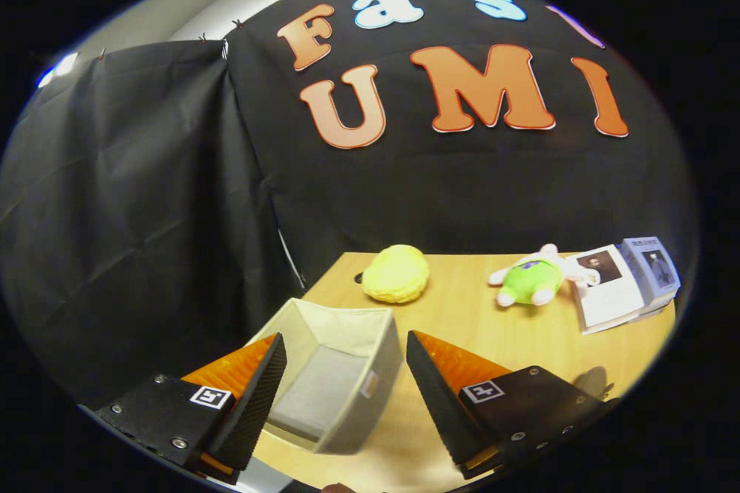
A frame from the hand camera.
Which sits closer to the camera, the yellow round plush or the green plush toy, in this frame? green plush toy
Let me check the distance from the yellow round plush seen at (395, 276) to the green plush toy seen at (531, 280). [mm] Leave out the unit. 286
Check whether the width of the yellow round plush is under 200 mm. Yes
